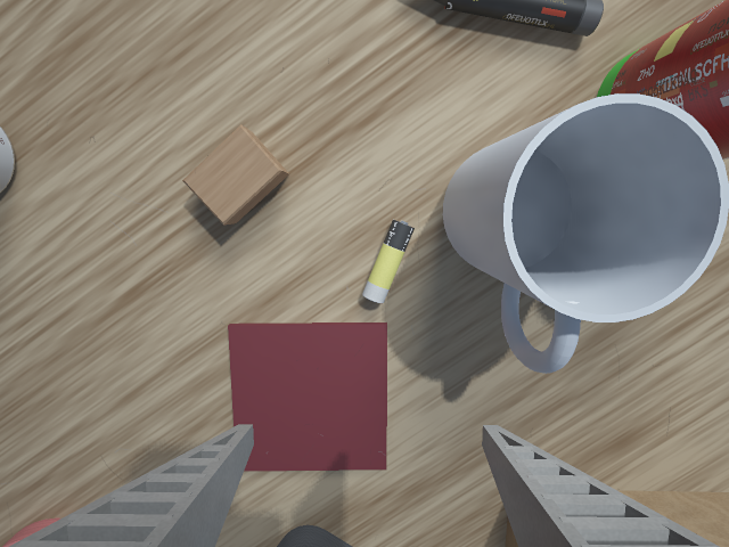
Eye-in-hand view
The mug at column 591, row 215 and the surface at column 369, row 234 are 0.126 m apart.
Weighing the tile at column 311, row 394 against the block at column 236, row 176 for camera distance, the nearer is the block.
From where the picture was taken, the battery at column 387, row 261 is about 0.251 m away.
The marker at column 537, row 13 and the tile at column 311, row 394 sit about 0.258 m from each other.
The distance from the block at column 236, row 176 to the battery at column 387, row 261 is 0.098 m.
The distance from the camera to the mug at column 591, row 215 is 0.235 m.
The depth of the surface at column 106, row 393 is 0.278 m.
